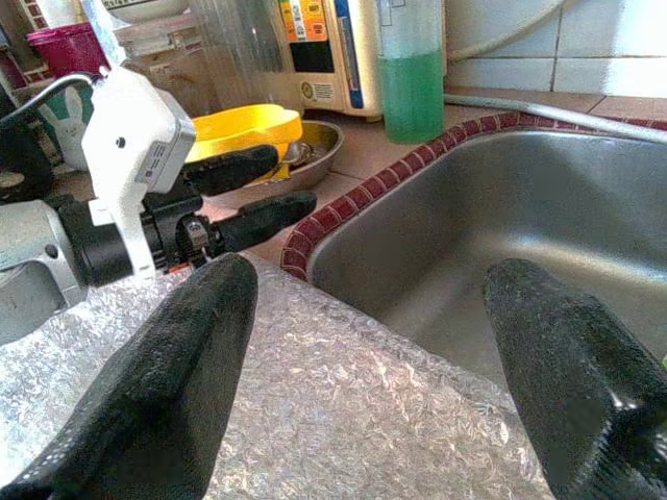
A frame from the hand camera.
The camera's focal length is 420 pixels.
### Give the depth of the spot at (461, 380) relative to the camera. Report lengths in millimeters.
162 mm

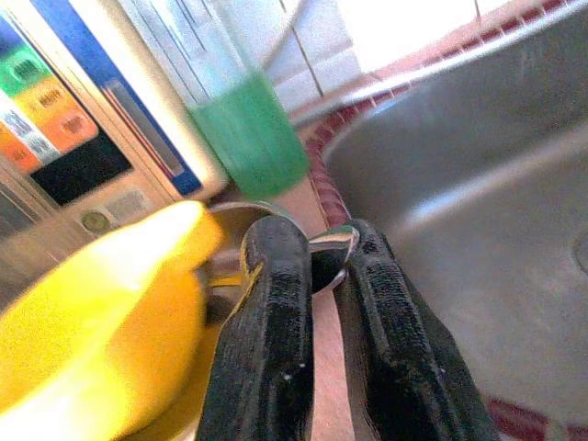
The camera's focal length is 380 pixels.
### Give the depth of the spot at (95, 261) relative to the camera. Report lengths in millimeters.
197 mm

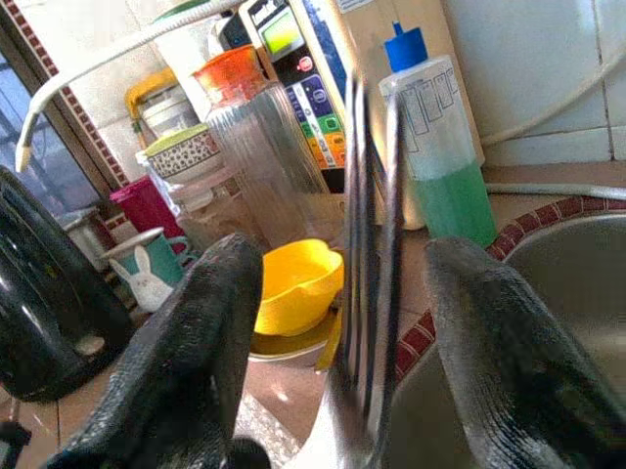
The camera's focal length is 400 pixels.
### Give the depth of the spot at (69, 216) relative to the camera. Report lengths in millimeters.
669 mm

